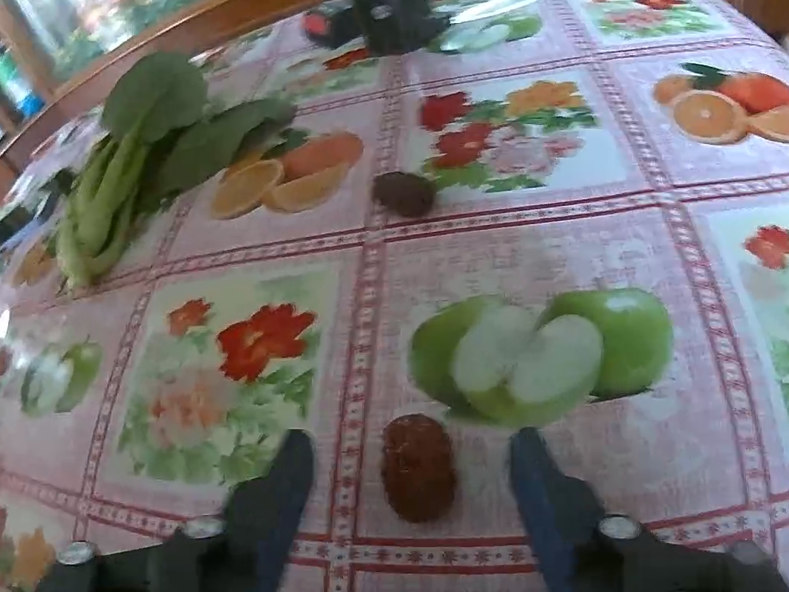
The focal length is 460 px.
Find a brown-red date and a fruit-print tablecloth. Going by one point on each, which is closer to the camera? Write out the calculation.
Brown-red date: at (418, 477), depth ≈ 12.1 cm
Fruit-print tablecloth: at (636, 244), depth ≈ 15.1 cm
Compare the depths: 12.1 < 15.1
Answer: brown-red date
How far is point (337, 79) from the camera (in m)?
0.285
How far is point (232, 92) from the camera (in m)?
0.326
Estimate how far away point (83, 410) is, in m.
0.176
